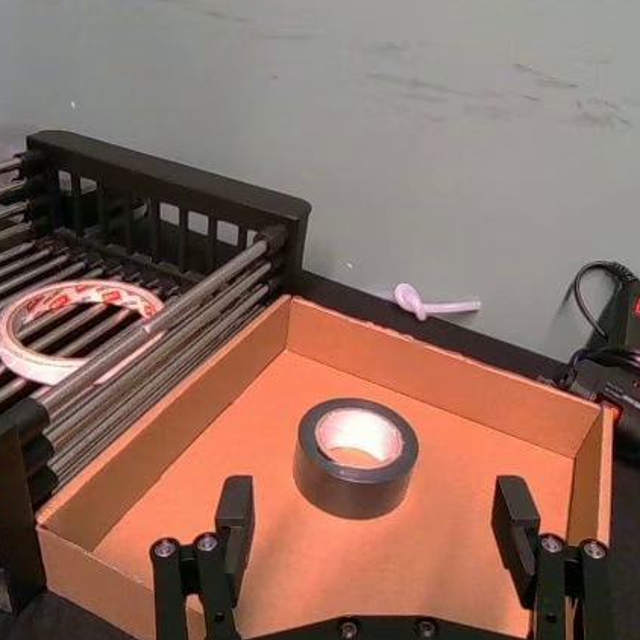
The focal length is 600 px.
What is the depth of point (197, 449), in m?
0.306
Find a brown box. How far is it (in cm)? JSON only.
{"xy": [483, 420], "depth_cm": 35.6}
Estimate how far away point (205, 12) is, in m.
0.443
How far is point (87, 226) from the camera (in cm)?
46.8
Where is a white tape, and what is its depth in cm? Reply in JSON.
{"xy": [41, 367], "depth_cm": 30.6}
